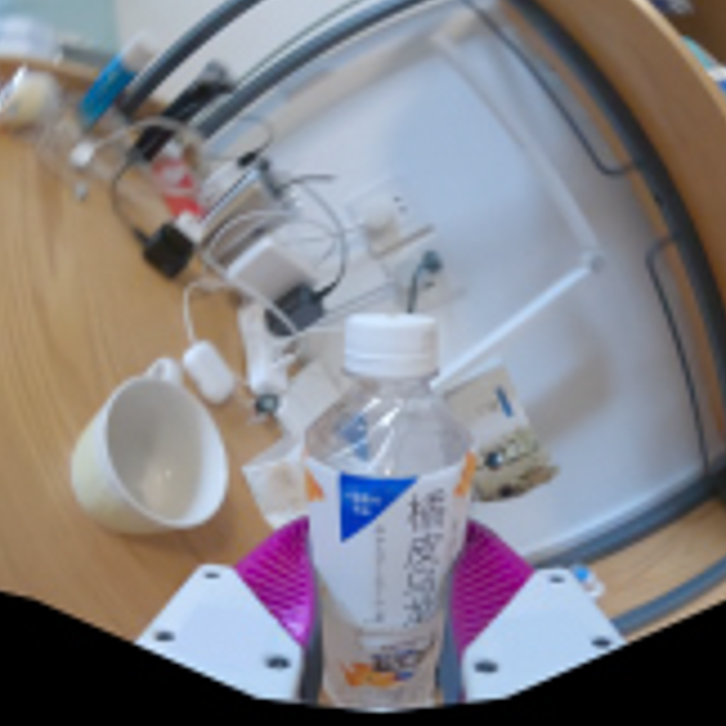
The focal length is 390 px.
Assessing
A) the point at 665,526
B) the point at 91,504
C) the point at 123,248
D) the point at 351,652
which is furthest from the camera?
the point at 665,526

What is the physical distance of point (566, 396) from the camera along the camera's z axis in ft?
1.53

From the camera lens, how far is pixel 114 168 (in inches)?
13.08

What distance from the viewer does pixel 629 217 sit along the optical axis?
391 mm

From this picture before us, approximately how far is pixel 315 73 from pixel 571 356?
1.793 ft

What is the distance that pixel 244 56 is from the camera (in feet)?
1.53

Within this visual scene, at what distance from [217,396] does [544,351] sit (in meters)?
0.39

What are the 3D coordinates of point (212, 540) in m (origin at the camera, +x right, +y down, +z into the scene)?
(-0.123, 0.143, 0.278)

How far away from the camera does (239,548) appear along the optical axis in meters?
0.30

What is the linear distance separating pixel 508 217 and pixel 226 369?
372mm

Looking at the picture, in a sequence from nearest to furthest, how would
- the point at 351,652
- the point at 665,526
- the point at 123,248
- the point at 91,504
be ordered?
the point at 351,652, the point at 91,504, the point at 123,248, the point at 665,526

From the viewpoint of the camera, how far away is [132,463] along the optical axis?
23.7cm

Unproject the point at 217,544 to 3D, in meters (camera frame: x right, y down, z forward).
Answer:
(-0.121, 0.148, 0.280)

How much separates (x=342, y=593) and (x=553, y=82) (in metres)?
0.58

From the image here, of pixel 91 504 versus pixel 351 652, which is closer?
pixel 351 652

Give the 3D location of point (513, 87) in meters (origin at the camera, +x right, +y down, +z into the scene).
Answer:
(0.194, -0.367, 0.394)

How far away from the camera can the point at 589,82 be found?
0.27 m

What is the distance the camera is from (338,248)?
0.50 m

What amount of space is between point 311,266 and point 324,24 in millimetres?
390

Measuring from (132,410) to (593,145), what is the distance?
56.6 centimetres

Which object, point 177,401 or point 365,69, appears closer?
point 177,401

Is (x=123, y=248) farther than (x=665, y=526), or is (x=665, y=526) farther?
(x=665, y=526)

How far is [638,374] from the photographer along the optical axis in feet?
1.42
